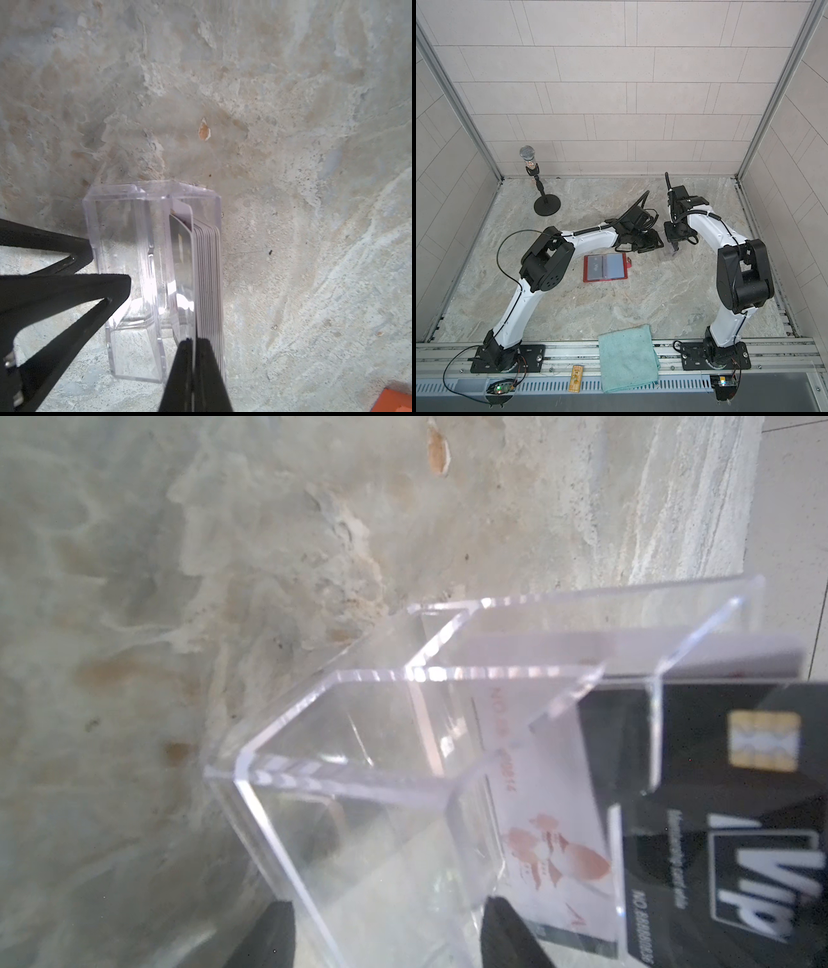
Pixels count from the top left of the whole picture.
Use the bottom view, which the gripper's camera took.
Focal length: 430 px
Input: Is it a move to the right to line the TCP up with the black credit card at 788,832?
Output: yep
